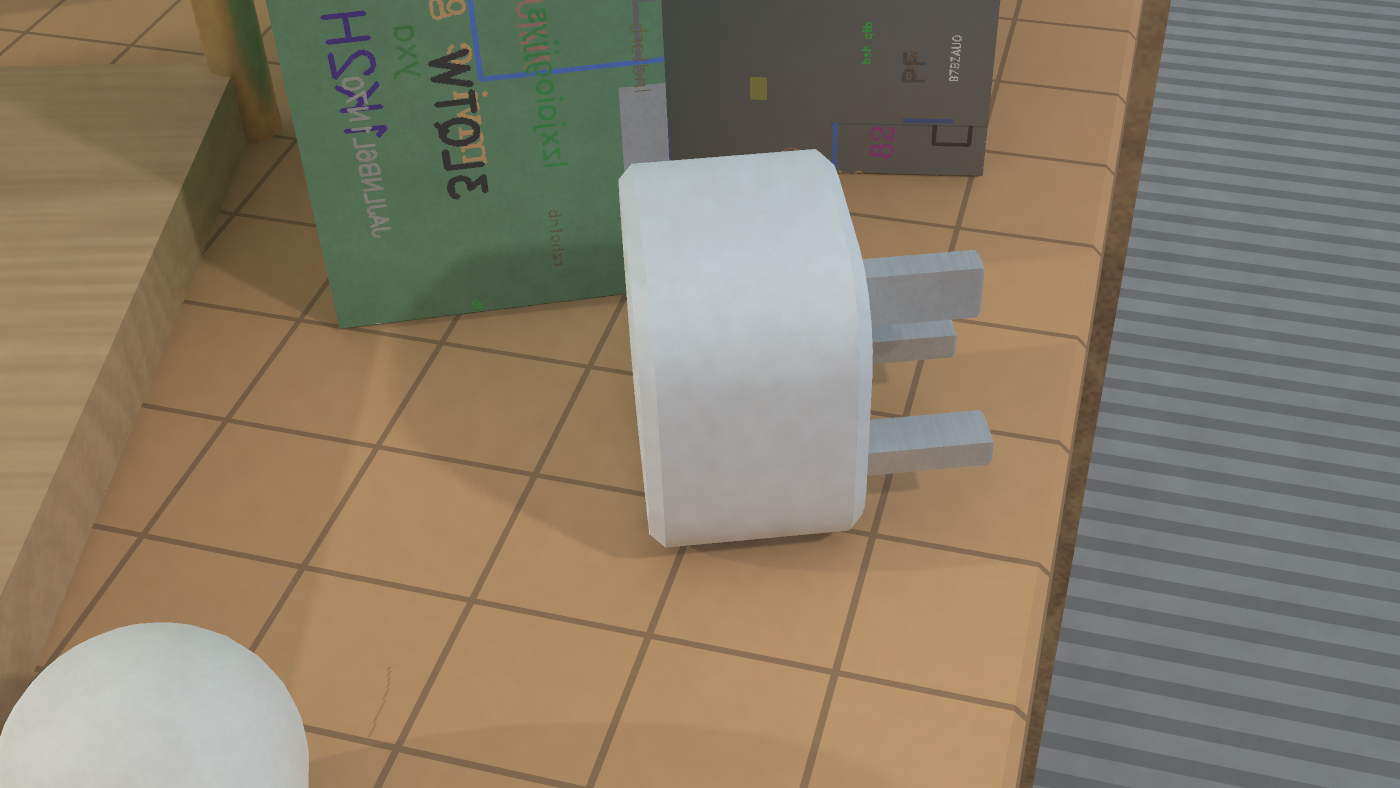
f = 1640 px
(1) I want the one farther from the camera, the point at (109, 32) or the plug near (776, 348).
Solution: The point at (109, 32)
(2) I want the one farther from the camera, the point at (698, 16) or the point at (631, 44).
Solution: The point at (698, 16)
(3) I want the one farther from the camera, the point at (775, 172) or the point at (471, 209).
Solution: The point at (471, 209)
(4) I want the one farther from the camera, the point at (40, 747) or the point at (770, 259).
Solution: The point at (770, 259)
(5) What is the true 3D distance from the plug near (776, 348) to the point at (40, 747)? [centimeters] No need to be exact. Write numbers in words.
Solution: Nine centimetres
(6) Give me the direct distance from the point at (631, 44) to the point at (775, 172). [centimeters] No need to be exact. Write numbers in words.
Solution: Four centimetres
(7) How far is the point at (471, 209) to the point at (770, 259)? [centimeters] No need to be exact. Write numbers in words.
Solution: Seven centimetres
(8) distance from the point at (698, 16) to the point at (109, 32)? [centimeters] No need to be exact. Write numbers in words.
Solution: Fourteen centimetres
